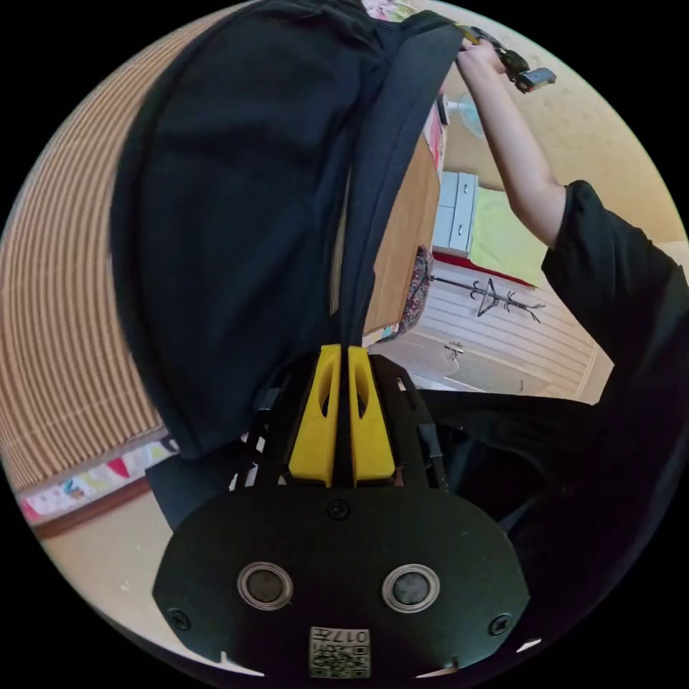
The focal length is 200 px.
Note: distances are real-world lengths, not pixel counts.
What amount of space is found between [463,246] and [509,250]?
64.1 cm

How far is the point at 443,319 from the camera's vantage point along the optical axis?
2.49 m

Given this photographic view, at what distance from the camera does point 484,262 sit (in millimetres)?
1888

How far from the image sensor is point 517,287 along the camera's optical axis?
6.278 ft

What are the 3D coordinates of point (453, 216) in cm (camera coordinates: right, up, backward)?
(115.5, 148.7, -174.8)

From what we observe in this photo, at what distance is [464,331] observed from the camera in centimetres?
240.3

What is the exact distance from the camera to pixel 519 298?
1942 millimetres

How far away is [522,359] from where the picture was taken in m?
2.17

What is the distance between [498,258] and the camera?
1.80m

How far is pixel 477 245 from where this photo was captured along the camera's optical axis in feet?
6.11

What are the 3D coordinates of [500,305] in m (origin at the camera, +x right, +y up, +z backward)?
(1.940, 0.589, -2.101)
